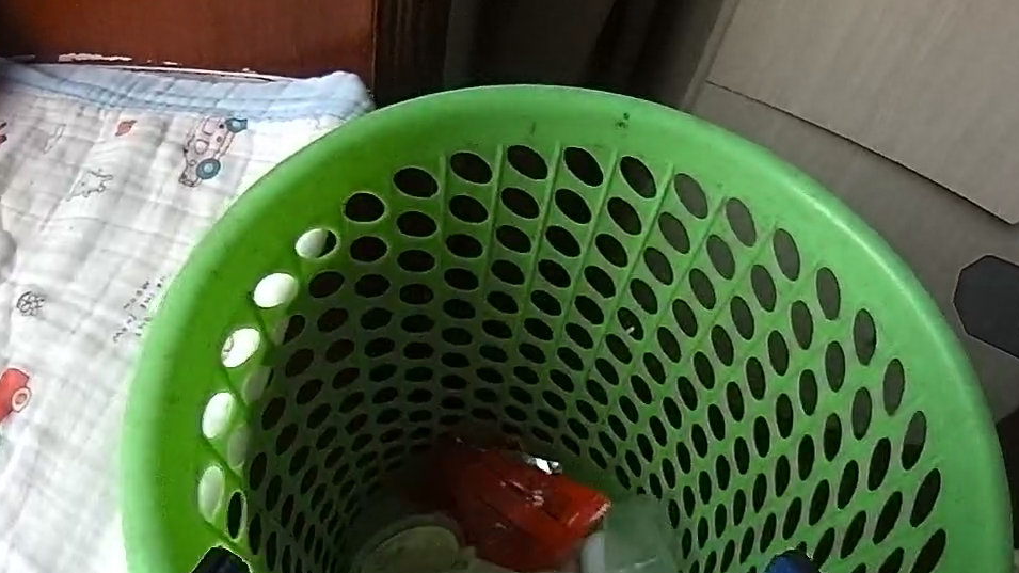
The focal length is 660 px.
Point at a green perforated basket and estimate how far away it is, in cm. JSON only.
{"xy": [567, 107], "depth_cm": 23.4}
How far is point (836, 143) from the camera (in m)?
0.507
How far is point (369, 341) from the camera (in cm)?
27.6
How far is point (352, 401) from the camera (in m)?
0.291
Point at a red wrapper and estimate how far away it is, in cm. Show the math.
Location: (524, 512)
Edge pixels: (430, 471), (582, 543)
Size in pixels = √((582 − 430)² + (543 − 471)²) = 168 px
Physical size ≈ 9.4 cm
Distance from the camera = focal length × physical size / size in pixels = 660 × 9.4 / 168 = 36.9 cm
